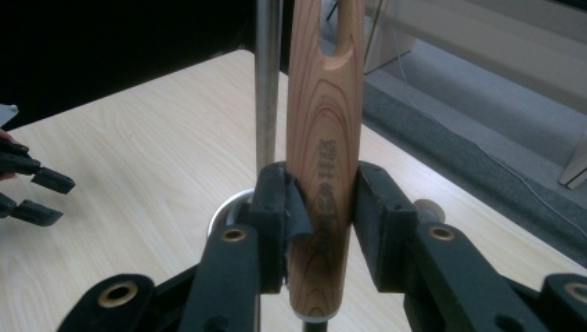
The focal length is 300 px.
> I'd like the distance from the camera to the pole near column 267, row 83. Report lengths in mm. Format: JSON
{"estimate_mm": 250}
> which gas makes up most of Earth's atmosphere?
nitrogen
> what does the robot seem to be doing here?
gripping a wooden utensil handle
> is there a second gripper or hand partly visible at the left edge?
Yes, the black fingertips of another gripper show at the left edge.
> Need to know how much deeper pixel column 568, row 56 is than pixel column 319, row 116. Report lengths in mm. Format: JSON
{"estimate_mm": 1158}
> What's the distance from my viewpoint to pixel column 511, row 145 in mm? Format: JSON
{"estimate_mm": 1661}
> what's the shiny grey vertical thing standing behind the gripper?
It's a metal pole.
